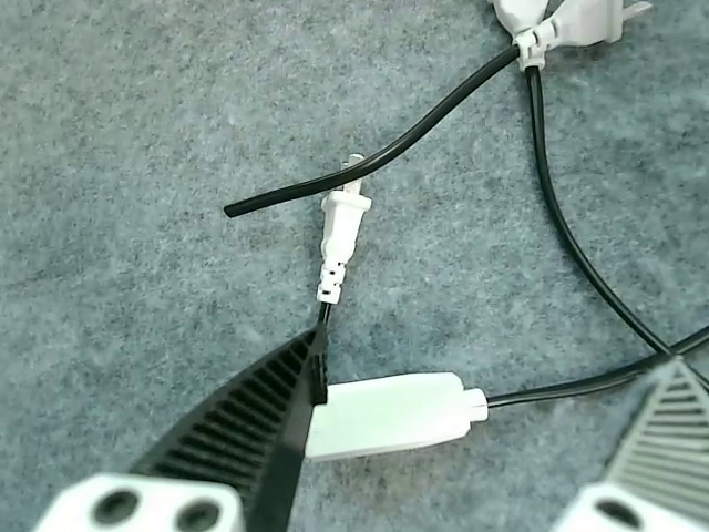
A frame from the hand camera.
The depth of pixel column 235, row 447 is 8.9cm.
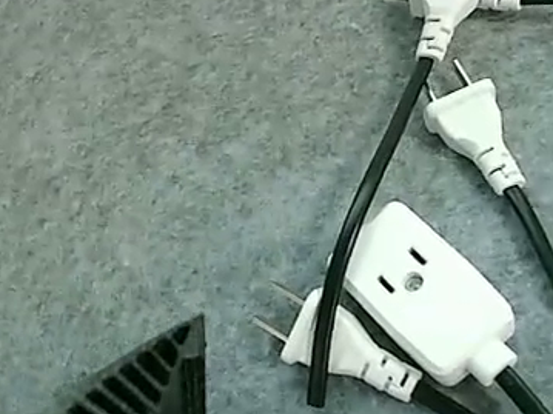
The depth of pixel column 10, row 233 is 27.7cm.
